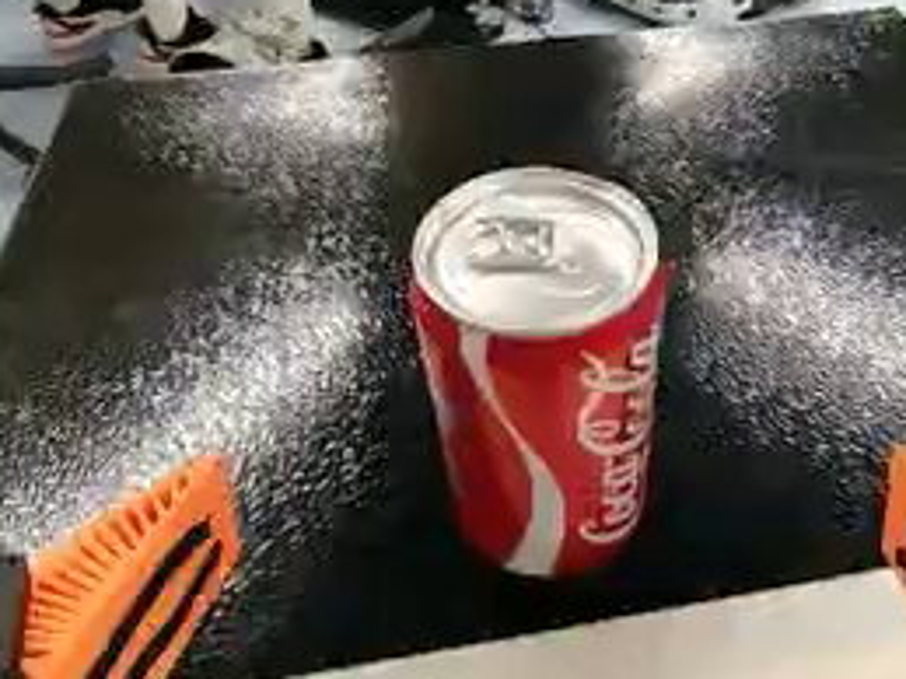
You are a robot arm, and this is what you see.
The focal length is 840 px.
the red can at (x=536, y=383) width: 5.2 cm
the red can at (x=536, y=383) longest dimension: 10.8 cm
